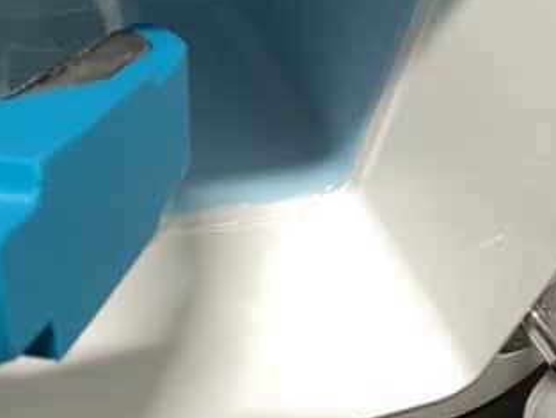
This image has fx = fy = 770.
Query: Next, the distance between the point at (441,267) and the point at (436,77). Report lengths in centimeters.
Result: 5.6
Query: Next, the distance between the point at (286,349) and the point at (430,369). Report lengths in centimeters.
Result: 4.3
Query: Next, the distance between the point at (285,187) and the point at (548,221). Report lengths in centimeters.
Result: 9.8
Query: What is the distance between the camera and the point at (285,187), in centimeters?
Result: 26.7
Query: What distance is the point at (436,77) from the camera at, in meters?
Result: 0.220
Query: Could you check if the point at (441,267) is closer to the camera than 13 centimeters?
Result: No.
